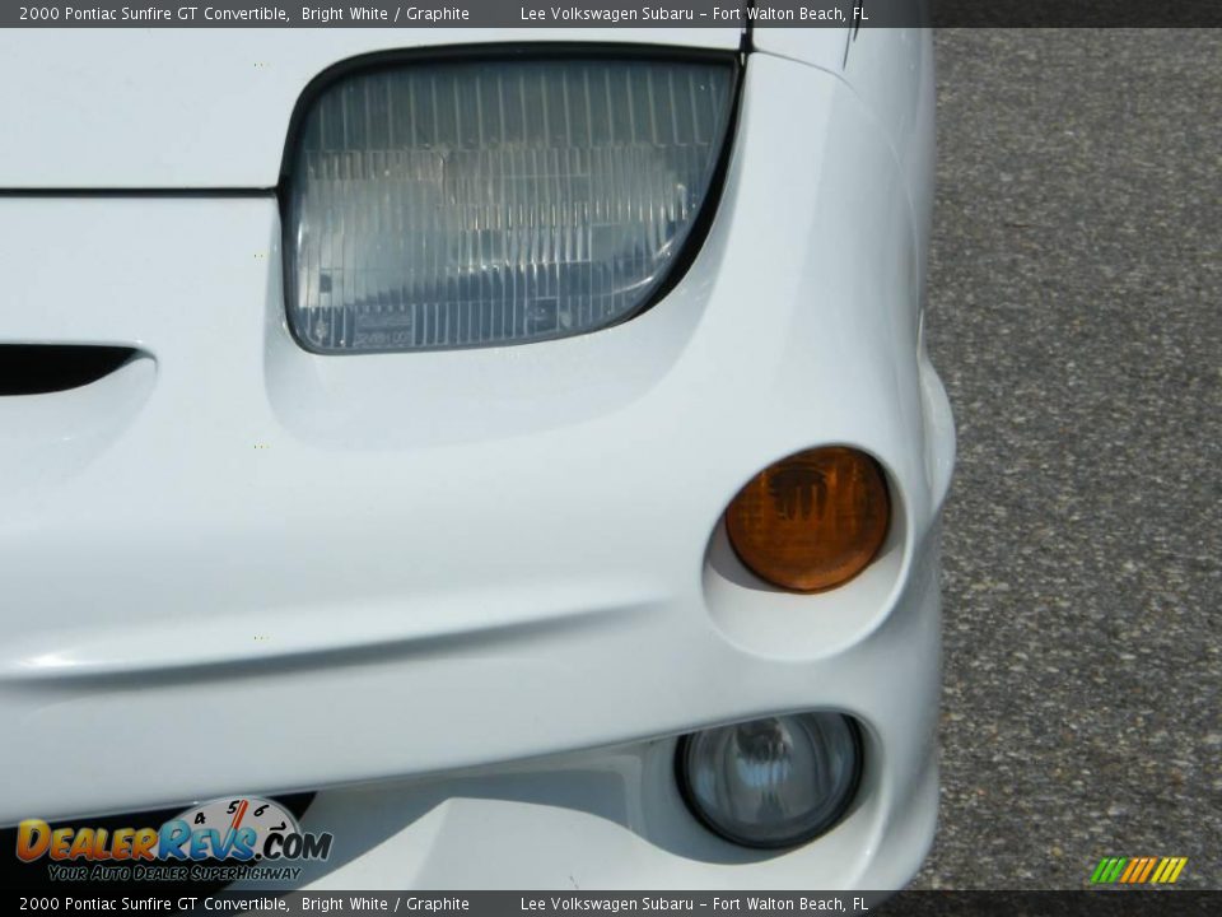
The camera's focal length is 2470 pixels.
Prompt: Please tell me the depth of the fog lamp lens at (772,777) as seen from the camera.
Response: 127.7 cm

Prompt: depth from camera for the spot at (498,702)
Response: 119.8 cm

Prompt: Distance from the clear headlight housing at (495,199) to the round amber lens at (811,518)?
Response: 25.8 cm

Prompt: please estimate depth for the clear headlight housing at (495,199)
Response: 133.3 cm

Prompt: how about the round amber lens at (811,518), is it farther than 50 cm from the camera
Response: yes

